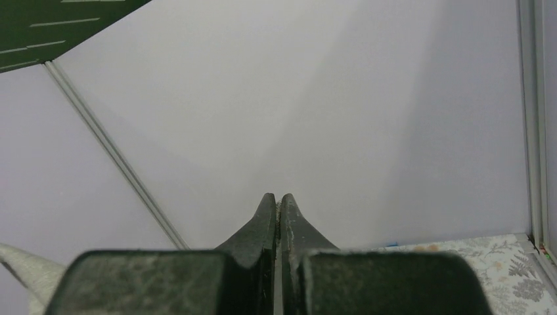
Estimate how far from the lens the spot at <144, 189> is. Roughly 107.2 centimeters
What distance is the spot at <163, 223> from the camera at? Roughly 112.2 centimeters
Given 62 centimeters, is the spot at <344, 155> nearer the camera than that? No
